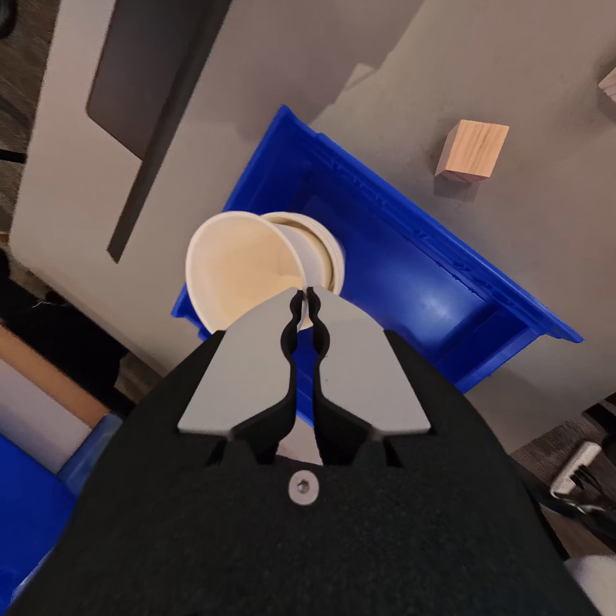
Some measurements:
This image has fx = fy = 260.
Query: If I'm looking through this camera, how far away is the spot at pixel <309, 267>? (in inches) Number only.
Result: 5.9
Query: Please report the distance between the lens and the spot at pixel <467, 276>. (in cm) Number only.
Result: 24.0
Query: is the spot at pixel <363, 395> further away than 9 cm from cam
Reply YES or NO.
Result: NO
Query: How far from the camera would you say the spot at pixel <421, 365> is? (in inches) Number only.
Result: 3.2
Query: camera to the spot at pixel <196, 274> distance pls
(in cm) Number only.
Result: 16.3
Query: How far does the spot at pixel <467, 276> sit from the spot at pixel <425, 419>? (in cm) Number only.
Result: 21.9
